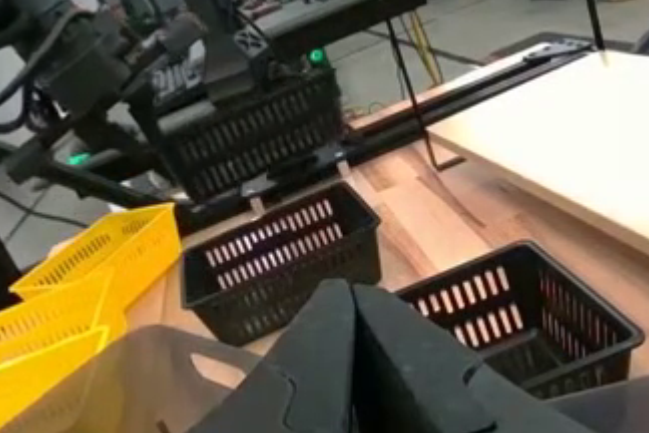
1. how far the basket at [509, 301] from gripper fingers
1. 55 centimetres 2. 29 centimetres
2.
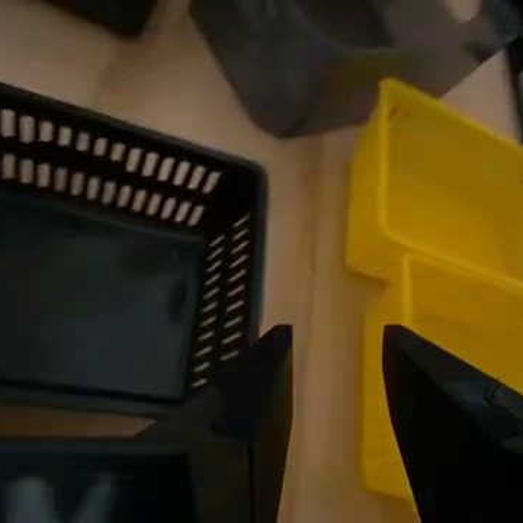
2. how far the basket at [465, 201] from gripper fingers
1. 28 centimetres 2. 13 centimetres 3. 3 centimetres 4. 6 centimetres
1.
